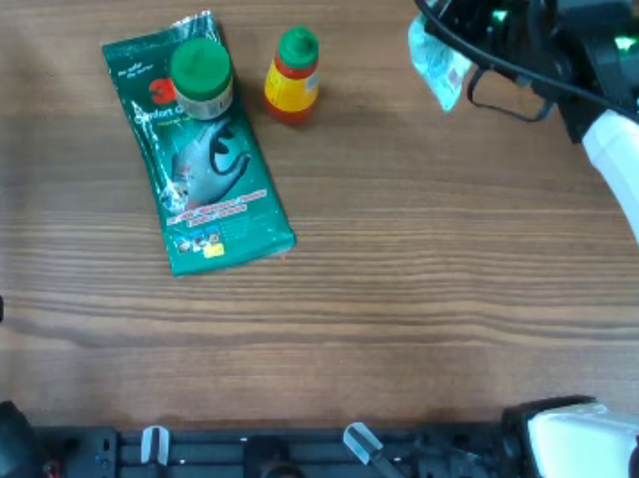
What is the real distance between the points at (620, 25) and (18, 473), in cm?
56.3
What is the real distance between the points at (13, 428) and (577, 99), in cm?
51.9
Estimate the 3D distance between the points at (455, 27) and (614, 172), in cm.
20.1
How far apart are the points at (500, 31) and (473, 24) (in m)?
0.039
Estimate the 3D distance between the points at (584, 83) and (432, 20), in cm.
17.9
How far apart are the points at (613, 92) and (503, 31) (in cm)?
14.9
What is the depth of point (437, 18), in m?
0.637
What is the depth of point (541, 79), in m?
0.511
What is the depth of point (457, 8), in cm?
63.6
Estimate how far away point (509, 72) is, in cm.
66.3
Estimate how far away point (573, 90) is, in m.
0.488
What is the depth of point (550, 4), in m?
0.569
